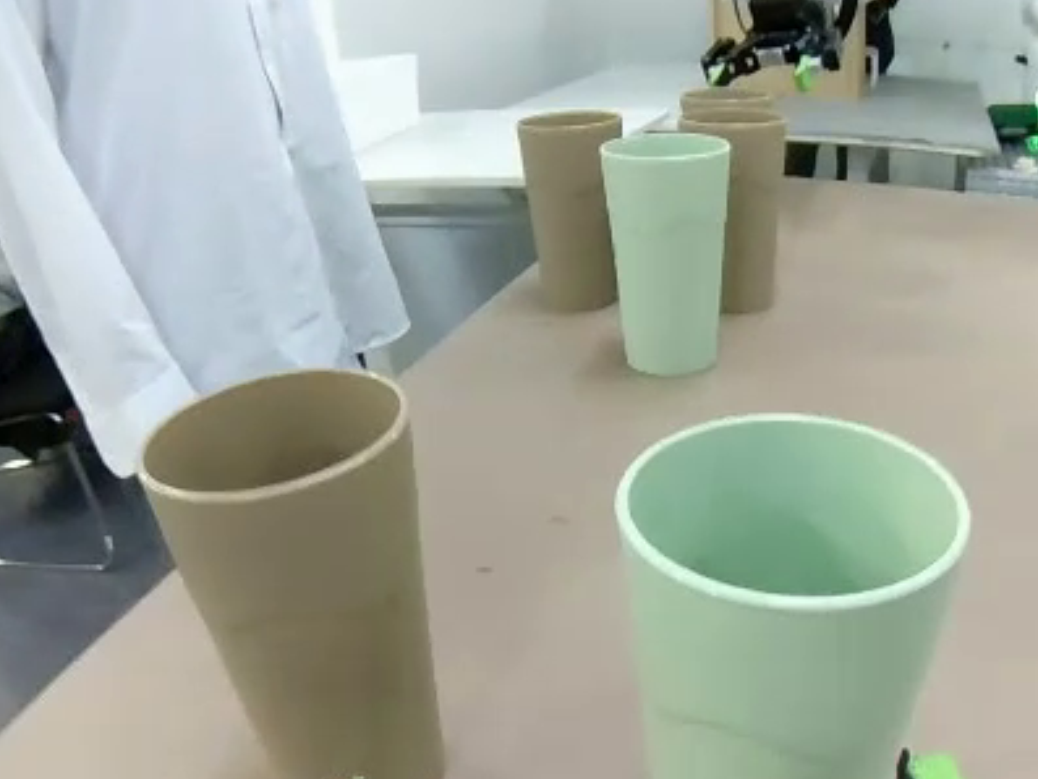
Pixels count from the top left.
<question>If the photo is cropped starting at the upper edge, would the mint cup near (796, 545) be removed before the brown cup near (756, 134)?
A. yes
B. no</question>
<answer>B</answer>
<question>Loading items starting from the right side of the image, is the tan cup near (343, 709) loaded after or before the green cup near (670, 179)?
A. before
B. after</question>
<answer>B</answer>
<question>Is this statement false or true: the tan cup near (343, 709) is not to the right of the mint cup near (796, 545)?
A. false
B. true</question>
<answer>B</answer>
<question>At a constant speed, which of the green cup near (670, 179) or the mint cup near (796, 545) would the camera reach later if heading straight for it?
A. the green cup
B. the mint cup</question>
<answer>A</answer>
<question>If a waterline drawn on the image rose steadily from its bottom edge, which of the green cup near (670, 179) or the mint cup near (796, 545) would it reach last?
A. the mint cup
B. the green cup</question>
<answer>B</answer>
